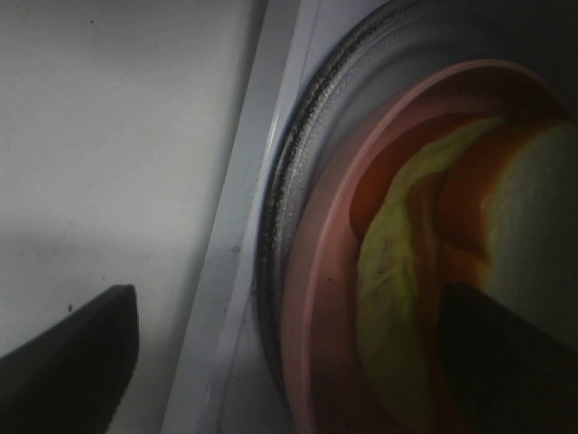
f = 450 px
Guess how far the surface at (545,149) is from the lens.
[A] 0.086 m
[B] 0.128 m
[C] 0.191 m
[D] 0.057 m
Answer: C
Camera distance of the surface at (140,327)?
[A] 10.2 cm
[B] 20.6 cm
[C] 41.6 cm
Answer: B
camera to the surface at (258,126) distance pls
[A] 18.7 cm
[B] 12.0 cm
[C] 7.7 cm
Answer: A
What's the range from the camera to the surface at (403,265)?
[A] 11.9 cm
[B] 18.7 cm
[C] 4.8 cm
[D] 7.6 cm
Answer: B
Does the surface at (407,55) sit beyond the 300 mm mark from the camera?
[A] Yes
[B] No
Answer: B
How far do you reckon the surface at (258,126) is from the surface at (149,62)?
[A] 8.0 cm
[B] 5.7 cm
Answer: B
